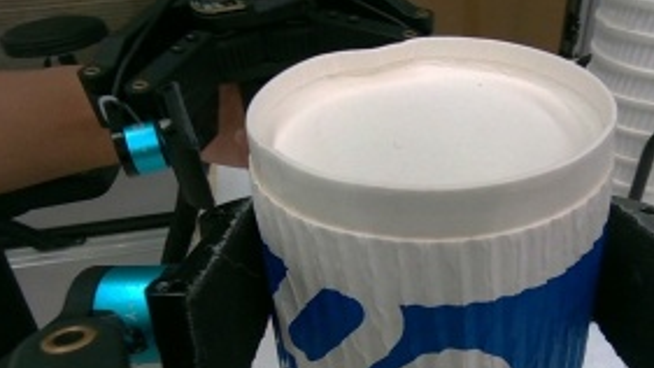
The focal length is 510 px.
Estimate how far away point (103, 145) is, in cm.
33.5
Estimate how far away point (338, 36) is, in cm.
19.3
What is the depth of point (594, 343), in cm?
28.6
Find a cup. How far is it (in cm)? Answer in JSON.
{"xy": [431, 140], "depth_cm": 7.8}
